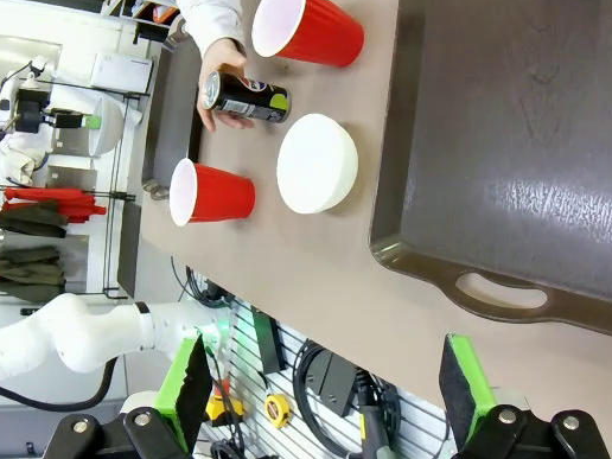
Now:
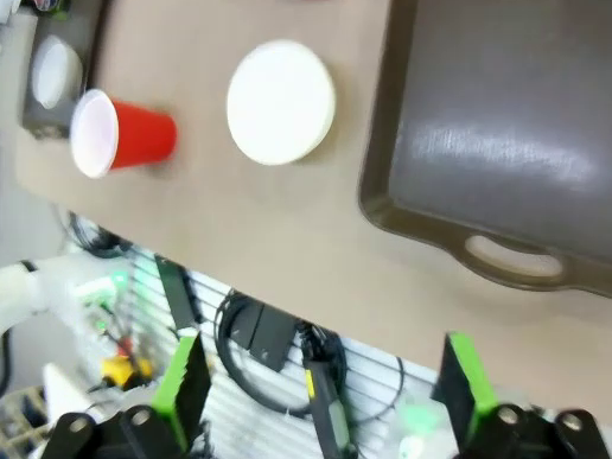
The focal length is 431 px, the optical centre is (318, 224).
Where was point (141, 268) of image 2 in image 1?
[242, 318]
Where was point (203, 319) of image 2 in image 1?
[286, 365]
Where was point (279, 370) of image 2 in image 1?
[343, 416]
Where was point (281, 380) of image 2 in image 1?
[345, 425]
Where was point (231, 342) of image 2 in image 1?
[307, 387]
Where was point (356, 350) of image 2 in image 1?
[410, 400]
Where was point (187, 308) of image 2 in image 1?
[274, 355]
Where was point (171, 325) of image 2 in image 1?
[260, 370]
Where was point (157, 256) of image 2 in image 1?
[252, 307]
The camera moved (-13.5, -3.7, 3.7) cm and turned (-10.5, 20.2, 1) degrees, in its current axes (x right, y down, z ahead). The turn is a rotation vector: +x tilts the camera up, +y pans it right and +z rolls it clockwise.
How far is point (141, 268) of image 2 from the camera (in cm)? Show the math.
Match in image 1: (242, 318)
Lens distortion: too large to triangulate
Estimated depth: about 79.5 cm
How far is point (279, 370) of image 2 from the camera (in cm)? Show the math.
Match in image 1: (343, 416)
Lens distortion: too large to triangulate
Estimated depth: about 64.9 cm
